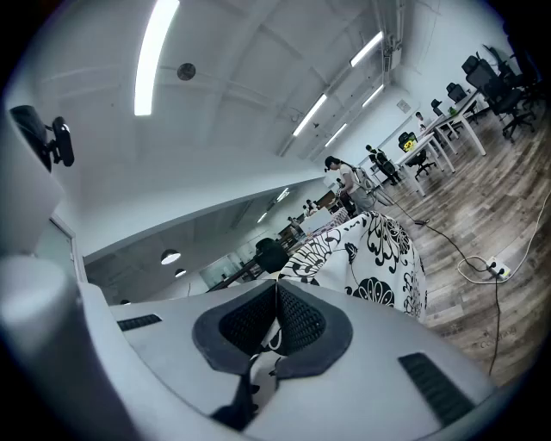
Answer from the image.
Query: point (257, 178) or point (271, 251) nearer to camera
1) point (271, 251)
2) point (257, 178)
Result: 1) point (271, 251)
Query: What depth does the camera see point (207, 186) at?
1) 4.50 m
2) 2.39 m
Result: 2) 2.39 m
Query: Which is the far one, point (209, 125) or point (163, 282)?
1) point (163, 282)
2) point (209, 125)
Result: 1) point (163, 282)
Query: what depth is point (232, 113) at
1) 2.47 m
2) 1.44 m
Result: 1) 2.47 m
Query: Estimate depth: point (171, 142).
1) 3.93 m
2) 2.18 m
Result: 2) 2.18 m
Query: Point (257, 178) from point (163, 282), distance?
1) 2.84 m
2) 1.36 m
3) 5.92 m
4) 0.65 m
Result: 3) 5.92 m
